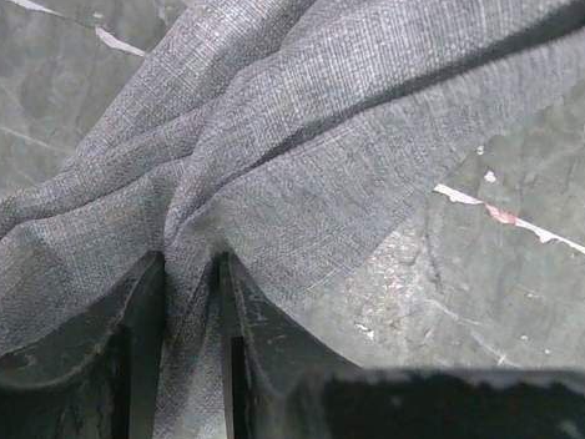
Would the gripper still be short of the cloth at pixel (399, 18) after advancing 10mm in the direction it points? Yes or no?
Yes
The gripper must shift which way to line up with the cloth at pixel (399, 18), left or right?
right
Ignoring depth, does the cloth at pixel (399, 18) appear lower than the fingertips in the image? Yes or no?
No
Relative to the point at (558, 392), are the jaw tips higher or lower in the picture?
Higher
